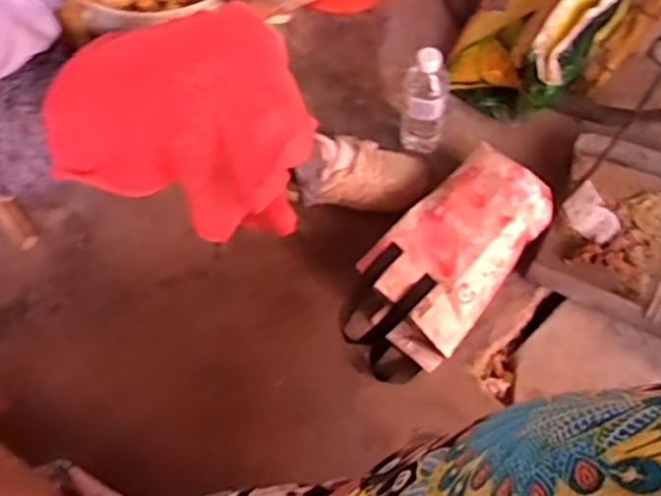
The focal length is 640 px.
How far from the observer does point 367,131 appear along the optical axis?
1098mm

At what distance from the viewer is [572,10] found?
3.088 feet

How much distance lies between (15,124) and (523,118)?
0.734 m

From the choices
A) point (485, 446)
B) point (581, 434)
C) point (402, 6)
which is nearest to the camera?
point (581, 434)

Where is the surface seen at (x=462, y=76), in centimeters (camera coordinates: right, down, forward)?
(22.7, -29.4, 109.0)

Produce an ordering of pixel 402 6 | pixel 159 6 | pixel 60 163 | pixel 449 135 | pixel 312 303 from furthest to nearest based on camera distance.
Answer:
pixel 402 6
pixel 449 135
pixel 312 303
pixel 159 6
pixel 60 163

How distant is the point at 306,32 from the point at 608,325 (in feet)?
2.424

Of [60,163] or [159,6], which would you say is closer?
[60,163]

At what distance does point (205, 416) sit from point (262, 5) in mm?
560

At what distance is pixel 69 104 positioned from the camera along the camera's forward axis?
654 millimetres

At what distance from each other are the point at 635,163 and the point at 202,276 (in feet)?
2.324

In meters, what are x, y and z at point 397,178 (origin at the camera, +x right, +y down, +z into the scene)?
(0.105, -0.108, 0.996)

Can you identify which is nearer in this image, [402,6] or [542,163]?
[542,163]

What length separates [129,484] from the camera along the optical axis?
0.854 metres

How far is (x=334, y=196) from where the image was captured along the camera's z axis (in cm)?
101.0

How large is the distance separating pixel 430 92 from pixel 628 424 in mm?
783

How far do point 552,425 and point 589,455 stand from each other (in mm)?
29

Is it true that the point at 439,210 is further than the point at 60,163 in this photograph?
Yes

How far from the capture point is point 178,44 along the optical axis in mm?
603

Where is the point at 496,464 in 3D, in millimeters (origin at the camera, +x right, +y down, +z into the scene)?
(65, 85, 252)

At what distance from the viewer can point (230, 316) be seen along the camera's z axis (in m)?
0.962

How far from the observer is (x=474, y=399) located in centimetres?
92.1

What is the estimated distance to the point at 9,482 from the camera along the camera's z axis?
0.766 m
